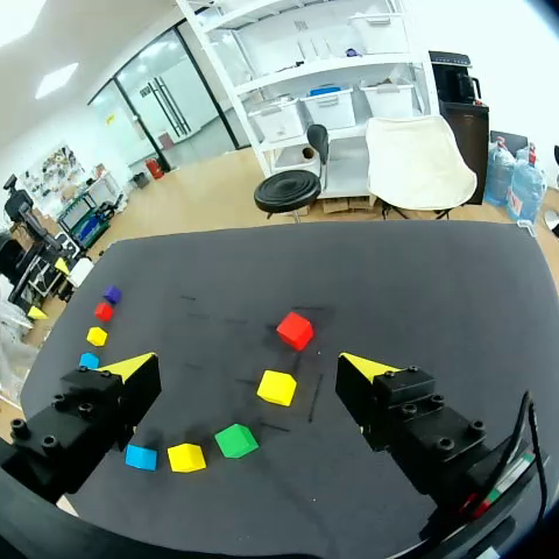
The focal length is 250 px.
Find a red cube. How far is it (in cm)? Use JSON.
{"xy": [297, 331], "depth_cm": 27.3}
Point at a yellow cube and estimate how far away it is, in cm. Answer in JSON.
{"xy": [276, 389], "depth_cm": 23.4}
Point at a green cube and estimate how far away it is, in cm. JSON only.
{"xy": [238, 441], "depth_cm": 20.6}
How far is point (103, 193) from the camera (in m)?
3.951
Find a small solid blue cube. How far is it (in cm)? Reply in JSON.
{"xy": [139, 457], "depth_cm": 21.8}
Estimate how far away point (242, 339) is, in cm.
32.9
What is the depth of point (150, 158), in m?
4.173
